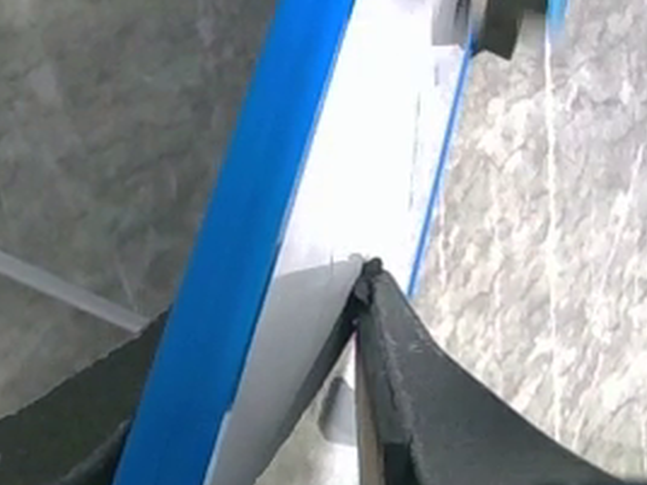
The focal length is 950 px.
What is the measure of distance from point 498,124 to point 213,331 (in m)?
0.301

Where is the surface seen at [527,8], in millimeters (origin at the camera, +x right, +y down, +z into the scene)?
(47, -54, 212)

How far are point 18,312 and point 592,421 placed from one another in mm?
278

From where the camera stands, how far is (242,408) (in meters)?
0.089

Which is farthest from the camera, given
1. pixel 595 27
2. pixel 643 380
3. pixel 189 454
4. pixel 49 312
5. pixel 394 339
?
pixel 643 380

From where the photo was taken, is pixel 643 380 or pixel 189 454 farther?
pixel 643 380

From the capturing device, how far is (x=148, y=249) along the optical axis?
25.4 centimetres

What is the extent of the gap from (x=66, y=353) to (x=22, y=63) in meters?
0.072

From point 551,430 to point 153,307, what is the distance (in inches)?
8.15

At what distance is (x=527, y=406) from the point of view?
15.07 inches

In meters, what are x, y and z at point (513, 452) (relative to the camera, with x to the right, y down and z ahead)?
(0.016, 0.018, 0.081)

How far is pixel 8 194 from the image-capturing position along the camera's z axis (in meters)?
0.226

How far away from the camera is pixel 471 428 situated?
87 mm

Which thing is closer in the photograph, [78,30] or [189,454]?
[189,454]

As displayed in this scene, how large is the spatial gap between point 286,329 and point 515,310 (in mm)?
288

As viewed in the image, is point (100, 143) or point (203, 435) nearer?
point (203, 435)

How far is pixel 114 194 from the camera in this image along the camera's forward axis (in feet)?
0.809

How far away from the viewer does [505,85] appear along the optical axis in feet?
1.225

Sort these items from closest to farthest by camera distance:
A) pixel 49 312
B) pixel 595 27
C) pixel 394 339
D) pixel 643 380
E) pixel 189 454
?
1. pixel 189 454
2. pixel 394 339
3. pixel 49 312
4. pixel 595 27
5. pixel 643 380

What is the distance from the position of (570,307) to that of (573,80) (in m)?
0.099

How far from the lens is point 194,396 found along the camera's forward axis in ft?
0.273

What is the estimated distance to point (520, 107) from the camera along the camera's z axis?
381 mm

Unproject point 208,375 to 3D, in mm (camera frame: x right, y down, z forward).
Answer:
(-10, 11, 84)
